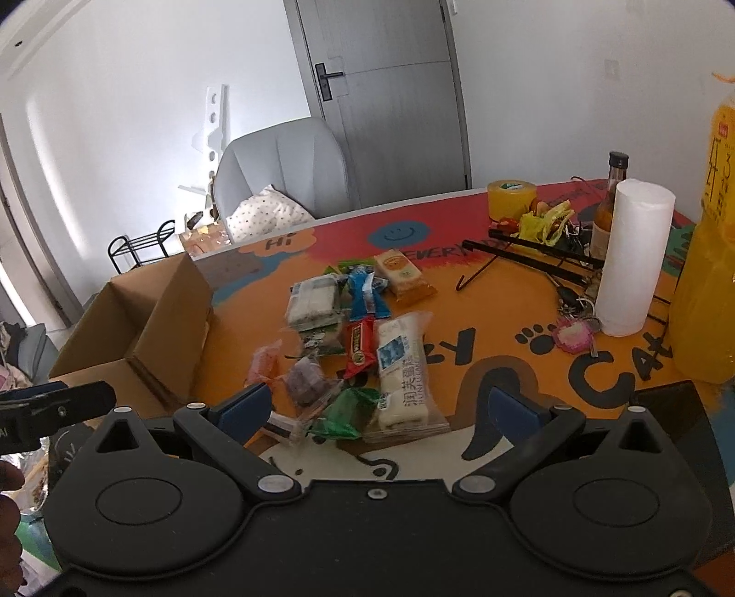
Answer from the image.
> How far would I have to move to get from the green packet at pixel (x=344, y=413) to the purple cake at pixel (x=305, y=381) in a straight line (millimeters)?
Approximately 56 millimeters
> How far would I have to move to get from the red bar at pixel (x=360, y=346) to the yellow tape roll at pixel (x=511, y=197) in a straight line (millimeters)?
Approximately 331 millimeters
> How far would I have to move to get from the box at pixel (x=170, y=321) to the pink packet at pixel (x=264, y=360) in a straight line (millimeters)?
Approximately 114 millimeters
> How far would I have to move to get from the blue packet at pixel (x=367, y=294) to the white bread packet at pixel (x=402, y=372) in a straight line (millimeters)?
Approximately 125 millimeters
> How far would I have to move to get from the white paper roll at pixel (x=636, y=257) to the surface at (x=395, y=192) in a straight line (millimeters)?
Approximately 1963 millimeters
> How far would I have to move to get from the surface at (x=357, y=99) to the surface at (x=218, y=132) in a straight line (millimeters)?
Approximately 828 millimeters
